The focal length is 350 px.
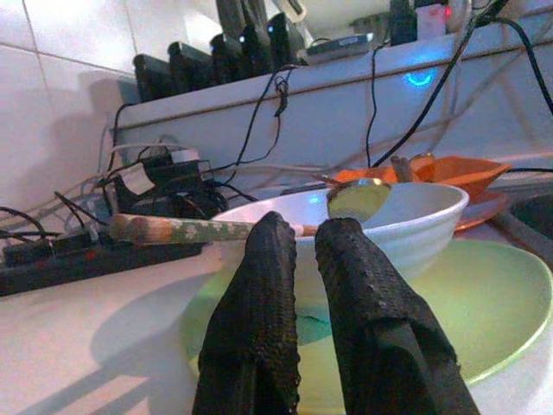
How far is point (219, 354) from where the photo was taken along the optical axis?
2.38 inches

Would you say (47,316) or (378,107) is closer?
(47,316)

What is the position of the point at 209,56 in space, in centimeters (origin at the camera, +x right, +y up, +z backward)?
(-14.7, 32.9, -74.1)

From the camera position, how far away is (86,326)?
0.269 metres

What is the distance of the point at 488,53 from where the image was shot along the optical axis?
498mm

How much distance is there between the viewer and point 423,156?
263mm

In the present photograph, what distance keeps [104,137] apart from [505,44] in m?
0.712

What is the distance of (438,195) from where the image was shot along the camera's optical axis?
22.6 cm

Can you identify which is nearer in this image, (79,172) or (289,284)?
(289,284)

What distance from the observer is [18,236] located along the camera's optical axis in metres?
0.475

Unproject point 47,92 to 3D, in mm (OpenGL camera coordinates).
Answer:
(-398, 203, -596)

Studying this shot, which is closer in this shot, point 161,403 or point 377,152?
point 161,403

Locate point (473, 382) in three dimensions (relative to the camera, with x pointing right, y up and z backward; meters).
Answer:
(0.076, -0.067, -0.135)

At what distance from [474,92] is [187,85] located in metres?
0.517

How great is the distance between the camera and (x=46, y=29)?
60.8 centimetres

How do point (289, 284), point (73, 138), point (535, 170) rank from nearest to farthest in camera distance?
point (289, 284), point (535, 170), point (73, 138)

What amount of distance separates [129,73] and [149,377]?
77.7cm

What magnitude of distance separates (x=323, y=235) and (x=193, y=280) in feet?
0.866

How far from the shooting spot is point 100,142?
0.691 m

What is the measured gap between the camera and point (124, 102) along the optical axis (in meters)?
0.772

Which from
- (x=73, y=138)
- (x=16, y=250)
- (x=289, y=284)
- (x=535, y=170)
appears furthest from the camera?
(x=73, y=138)

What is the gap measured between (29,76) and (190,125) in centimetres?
26.7

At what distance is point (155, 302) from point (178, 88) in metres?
0.529
